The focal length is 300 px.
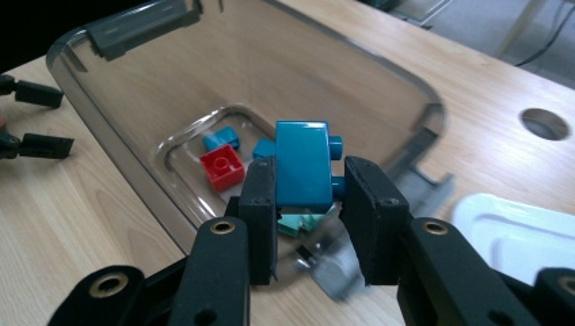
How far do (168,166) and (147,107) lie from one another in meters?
0.060

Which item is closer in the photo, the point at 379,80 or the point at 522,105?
the point at 379,80

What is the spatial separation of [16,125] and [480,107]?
0.541m

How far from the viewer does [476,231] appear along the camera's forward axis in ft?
0.816

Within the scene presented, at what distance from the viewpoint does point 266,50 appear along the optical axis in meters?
0.269

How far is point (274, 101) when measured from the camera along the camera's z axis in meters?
0.307

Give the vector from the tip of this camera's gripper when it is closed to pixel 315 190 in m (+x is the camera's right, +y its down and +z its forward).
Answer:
(0.000, 0.000, -0.020)

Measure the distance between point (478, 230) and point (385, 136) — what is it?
0.124 metres

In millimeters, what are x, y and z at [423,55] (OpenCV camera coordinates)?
(191, -150, 405)

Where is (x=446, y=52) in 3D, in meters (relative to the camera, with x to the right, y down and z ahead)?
(0.225, -0.155, 0.408)

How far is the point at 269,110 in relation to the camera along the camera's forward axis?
32.6 centimetres

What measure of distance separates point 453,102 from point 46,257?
17.42 inches

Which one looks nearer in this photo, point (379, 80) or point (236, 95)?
point (379, 80)

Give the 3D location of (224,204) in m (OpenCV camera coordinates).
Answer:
(-0.057, 0.037, 0.271)

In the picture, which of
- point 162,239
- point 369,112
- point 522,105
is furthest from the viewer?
point 522,105

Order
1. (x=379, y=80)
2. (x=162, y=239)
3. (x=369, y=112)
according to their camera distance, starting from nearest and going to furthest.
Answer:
1. (x=379, y=80)
2. (x=369, y=112)
3. (x=162, y=239)

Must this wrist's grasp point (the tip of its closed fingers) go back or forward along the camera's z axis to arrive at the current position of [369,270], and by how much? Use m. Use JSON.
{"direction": "back", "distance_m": 0.035}

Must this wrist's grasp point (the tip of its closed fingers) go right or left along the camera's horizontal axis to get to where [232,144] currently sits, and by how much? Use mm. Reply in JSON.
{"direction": "left", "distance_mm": 62}

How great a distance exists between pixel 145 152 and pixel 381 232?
0.287m

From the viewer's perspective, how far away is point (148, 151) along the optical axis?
12.01 inches

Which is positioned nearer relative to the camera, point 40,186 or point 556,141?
point 40,186

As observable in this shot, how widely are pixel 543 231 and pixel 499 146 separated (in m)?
0.100

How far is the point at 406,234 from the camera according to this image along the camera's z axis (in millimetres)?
70

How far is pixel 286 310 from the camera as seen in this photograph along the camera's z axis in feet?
0.725

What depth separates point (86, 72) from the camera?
0.222 m

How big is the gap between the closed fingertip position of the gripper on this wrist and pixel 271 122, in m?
0.222

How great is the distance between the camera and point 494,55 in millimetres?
1405
